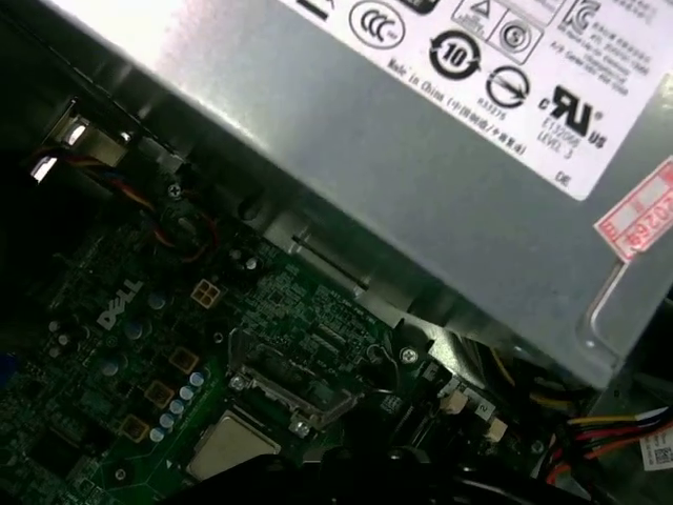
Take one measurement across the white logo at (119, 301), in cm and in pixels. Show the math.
Real size ≈ 2.5 cm
Endpoints: (102, 326), (133, 283)
Apparent size = sqrt((133 - 102)^2 + (326 - 283)^2) = 53 px
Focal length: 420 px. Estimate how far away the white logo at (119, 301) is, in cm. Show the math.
Distance from the camera = focal length * real size / apparent size = 420 * 2.5 / 53 = 19.8 cm
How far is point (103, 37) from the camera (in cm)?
5.4
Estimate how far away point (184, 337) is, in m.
0.191
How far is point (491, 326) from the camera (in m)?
0.060
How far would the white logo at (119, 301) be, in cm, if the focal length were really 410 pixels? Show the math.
Distance from the camera = focal length * real size / apparent size = 410 * 2.5 / 53 = 19.3 cm
